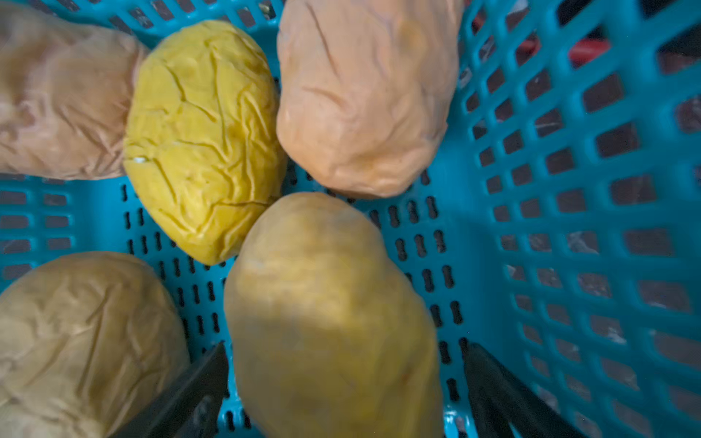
| the teal basket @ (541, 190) vertical alignment error from the gripper's centerline, hand camera | 61 mm up |
| the teal basket depth | 75 mm |
| required lateral move for the teal basket | right |
